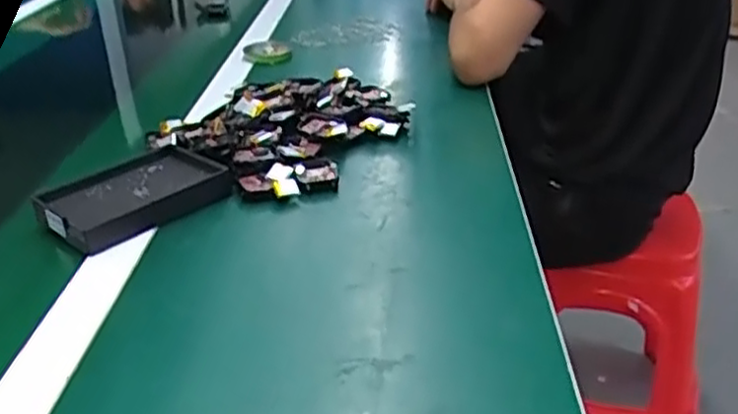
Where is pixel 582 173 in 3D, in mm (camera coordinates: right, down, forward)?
(308, -48, 1045)

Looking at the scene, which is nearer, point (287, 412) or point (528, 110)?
point (287, 412)

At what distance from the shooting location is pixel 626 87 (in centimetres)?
101.7

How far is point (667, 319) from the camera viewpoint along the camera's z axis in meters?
1.181

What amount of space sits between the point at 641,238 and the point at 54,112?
1364mm

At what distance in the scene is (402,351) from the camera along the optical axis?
17.83 inches

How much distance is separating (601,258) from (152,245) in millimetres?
773

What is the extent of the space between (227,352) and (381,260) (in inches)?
5.36

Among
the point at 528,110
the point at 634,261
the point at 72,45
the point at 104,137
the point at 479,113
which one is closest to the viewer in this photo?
the point at 479,113

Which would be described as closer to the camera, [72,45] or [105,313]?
[105,313]

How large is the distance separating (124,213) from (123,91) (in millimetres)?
1328

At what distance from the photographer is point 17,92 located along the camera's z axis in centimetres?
167.2

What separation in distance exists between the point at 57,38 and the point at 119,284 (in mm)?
1289

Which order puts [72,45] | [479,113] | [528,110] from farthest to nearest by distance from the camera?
[72,45], [528,110], [479,113]

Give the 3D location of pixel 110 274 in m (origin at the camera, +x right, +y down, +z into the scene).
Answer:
(-0.187, 0.049, 0.525)

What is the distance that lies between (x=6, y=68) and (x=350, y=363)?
59.00 inches

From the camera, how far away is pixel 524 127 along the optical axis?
3.388 ft

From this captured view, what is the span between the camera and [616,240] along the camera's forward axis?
3.618 feet

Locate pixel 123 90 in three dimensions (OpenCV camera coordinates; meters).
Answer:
(-0.612, -0.292, 1.808)

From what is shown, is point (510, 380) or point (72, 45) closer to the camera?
point (510, 380)

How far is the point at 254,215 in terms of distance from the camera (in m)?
0.600

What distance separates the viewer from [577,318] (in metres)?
1.556

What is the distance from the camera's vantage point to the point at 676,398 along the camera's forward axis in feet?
4.043
